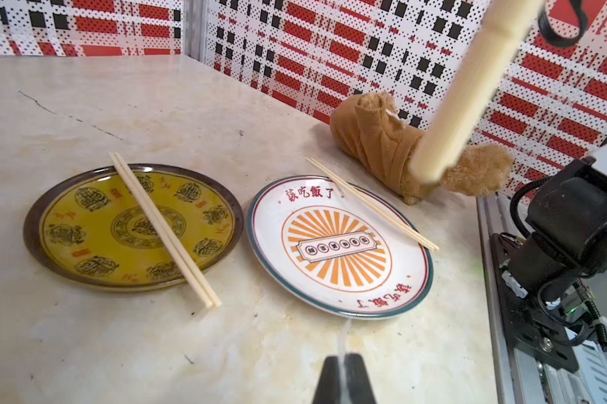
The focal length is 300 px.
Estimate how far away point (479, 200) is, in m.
0.555
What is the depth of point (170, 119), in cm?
42.2
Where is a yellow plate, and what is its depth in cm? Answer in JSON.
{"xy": [90, 235], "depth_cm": 23.3}
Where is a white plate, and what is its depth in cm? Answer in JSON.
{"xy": [332, 251], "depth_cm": 30.8}
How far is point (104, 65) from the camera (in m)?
0.487
